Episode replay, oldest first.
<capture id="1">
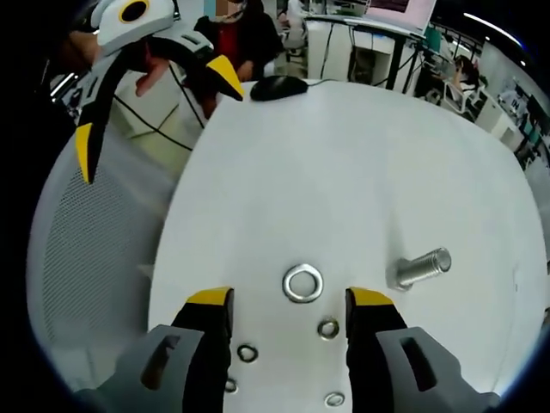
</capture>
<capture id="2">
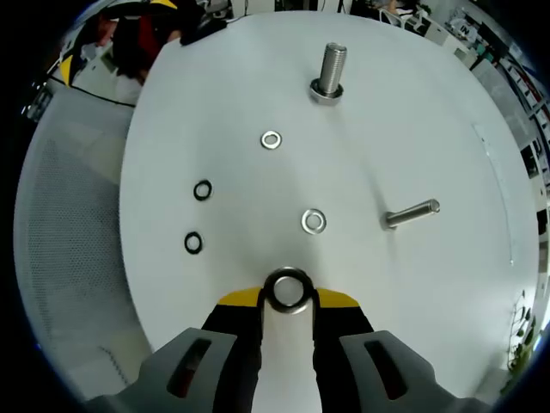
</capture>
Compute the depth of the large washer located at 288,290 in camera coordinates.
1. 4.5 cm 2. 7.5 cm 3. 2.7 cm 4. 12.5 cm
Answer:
4.
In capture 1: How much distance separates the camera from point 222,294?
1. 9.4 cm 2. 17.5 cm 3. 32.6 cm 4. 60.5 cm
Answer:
1.
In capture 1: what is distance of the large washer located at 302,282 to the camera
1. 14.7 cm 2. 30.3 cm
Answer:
1.
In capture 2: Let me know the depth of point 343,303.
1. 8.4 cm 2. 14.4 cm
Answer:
1.
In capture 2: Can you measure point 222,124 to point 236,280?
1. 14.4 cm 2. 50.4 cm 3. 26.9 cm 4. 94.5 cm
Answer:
1.
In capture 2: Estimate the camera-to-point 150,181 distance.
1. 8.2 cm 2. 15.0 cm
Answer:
2.
